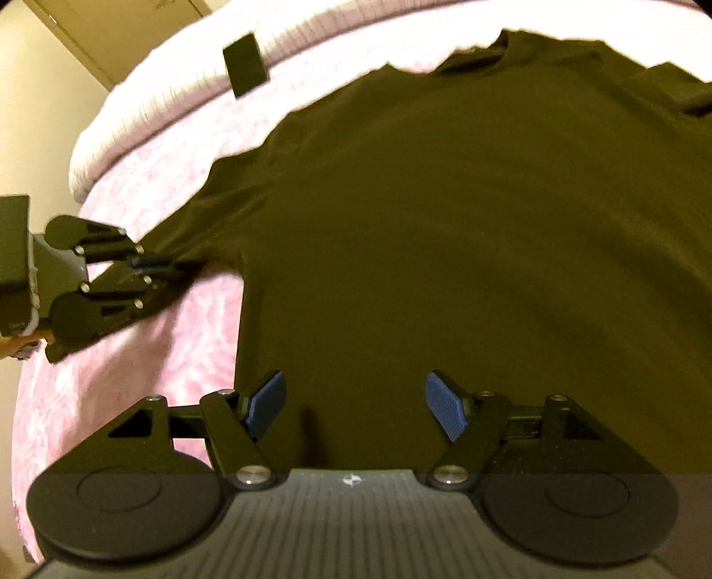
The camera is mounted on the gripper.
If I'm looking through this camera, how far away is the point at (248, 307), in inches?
8.0

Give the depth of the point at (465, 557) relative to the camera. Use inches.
1.4

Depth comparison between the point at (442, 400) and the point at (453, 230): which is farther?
point at (453, 230)

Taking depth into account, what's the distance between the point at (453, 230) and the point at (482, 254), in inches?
0.9

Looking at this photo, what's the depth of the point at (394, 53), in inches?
13.9

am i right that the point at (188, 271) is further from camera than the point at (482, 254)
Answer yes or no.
yes

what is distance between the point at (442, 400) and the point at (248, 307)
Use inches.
5.6

